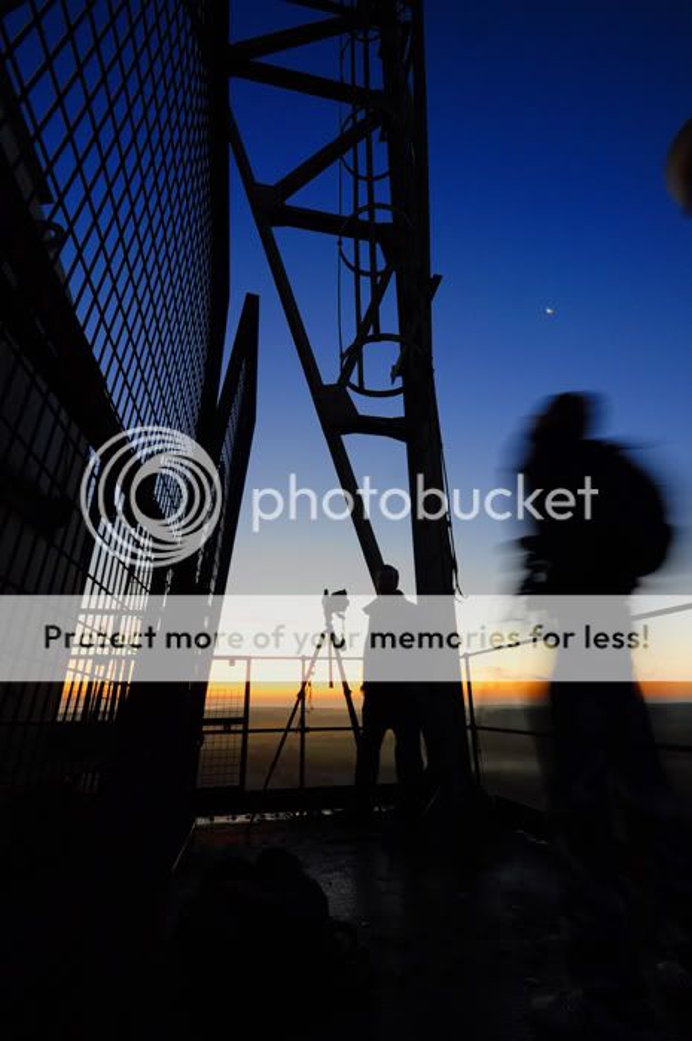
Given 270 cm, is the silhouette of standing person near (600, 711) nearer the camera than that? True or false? True.
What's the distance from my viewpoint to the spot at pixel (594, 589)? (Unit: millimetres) It's roughly 1961 mm from the lens.
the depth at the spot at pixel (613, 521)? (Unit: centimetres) That's 193.3 cm.
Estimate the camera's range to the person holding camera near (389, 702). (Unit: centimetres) Estimated at 384.8 cm.
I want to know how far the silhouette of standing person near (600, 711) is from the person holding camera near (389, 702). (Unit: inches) approx 84.2 in
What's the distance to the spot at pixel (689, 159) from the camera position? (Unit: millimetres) 1567 mm, roughly.
